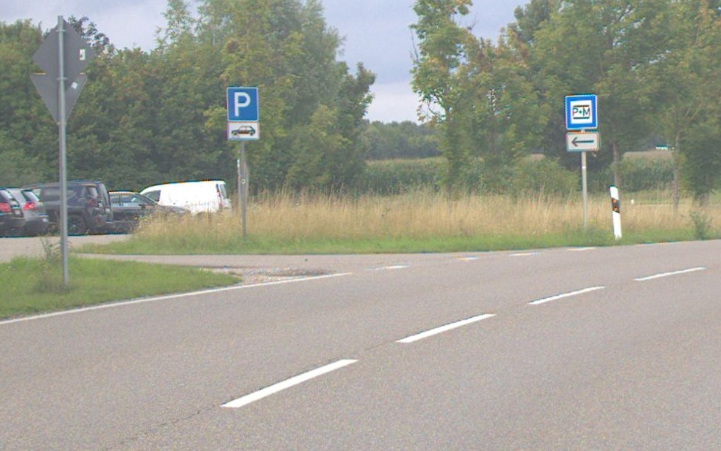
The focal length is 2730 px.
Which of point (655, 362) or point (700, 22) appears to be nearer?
point (655, 362)

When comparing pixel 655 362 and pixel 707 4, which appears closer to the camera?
pixel 655 362

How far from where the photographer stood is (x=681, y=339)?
2309 centimetres

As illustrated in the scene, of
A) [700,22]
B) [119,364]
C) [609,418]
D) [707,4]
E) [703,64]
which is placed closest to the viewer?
[609,418]

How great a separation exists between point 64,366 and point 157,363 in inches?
25.6

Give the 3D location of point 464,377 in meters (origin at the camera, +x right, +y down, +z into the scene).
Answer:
(0.72, 1.04, 18.87)

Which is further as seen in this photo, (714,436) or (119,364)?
(119,364)

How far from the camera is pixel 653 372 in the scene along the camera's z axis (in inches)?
767

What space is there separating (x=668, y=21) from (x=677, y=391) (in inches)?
1841

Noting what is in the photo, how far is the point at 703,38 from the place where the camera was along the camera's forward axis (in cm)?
6342

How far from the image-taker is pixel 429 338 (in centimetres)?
2254

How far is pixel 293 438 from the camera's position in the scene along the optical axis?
14795 millimetres

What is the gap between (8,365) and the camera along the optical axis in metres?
19.1

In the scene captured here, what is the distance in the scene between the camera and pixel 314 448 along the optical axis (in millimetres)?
14366

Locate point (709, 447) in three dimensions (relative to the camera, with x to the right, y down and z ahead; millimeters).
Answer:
(1874, 1185, 14638)

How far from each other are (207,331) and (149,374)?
15.1 ft

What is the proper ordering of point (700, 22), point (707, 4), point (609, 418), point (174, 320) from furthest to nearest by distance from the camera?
point (707, 4), point (700, 22), point (174, 320), point (609, 418)

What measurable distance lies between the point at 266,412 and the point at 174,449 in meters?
2.15

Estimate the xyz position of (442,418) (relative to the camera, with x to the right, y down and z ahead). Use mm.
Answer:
(480, 1123, 15988)

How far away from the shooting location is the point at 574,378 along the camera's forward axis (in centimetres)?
1894

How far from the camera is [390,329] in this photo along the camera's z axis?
23.7 meters

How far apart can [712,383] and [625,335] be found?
4574mm

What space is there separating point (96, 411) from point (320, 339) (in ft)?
21.3
